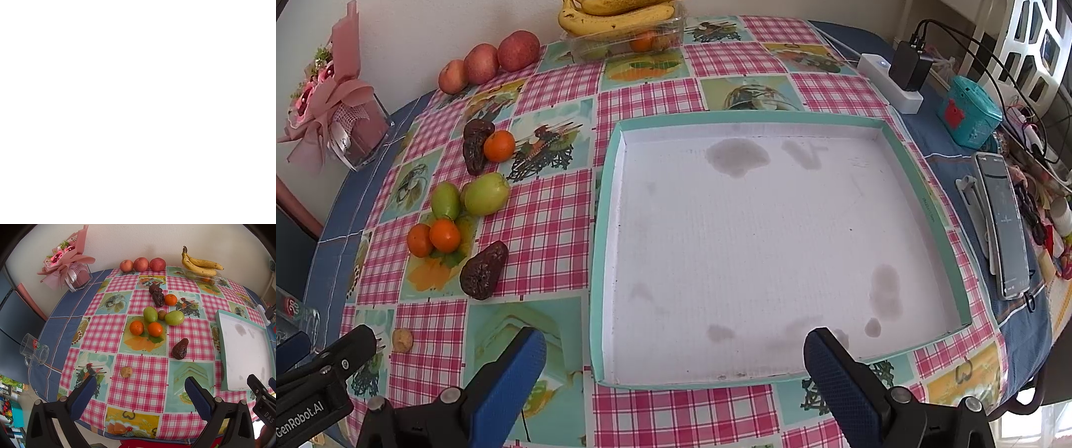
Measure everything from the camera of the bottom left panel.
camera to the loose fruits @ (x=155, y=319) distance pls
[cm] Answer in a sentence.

It's 25.7 cm away.

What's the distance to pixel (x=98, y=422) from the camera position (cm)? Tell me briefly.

18.2 cm, roughly.

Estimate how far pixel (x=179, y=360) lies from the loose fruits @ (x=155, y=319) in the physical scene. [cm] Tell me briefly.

Best guess: 11.7 cm.

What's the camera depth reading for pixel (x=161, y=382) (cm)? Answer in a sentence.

The depth is 21.4 cm.

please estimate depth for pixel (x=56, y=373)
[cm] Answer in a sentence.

I'd estimate 25.1 cm.

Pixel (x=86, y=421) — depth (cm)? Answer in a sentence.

I'd estimate 18.4 cm.

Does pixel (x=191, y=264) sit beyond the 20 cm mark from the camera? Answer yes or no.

yes

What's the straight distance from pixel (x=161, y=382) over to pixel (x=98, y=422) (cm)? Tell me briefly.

Close to 17.6 cm.

